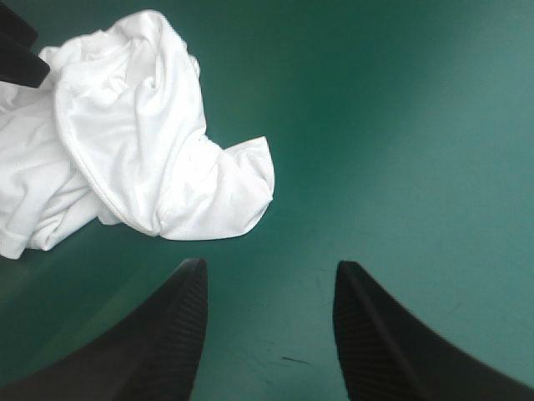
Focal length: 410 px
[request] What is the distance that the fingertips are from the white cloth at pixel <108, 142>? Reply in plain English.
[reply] From the end effector fingertips to the white cloth at pixel <108, 142> it is 32.4 centimeters.
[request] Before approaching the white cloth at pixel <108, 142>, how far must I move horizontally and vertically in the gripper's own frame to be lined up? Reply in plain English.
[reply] To center the white cloth at pixel <108, 142> on the tool axis, the gripper moves 15.4 centimeters to the left and 3.3 centimeters down.
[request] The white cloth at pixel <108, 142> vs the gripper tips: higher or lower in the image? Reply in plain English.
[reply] In the image, the white cloth at pixel <108, 142> appears higher than the gripper tips.
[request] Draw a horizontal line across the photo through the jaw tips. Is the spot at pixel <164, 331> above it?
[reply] No.
